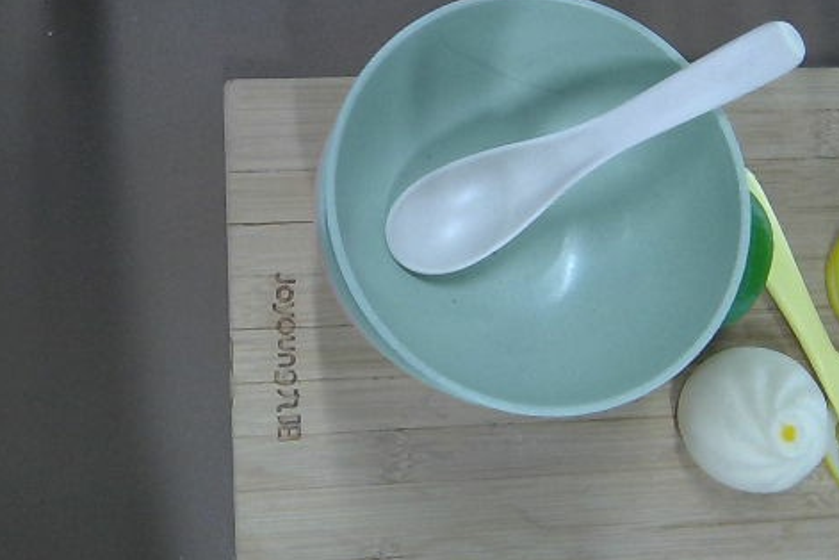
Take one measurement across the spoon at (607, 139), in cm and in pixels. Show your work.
Real size ≈ 14.8 cm
Endpoints: (389, 249), (802, 42)
Size in pixels = √((802 − 389)² + (249 − 42)²) = 462 px
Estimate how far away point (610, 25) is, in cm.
27.3
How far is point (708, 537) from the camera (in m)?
0.360
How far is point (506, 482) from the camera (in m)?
0.355
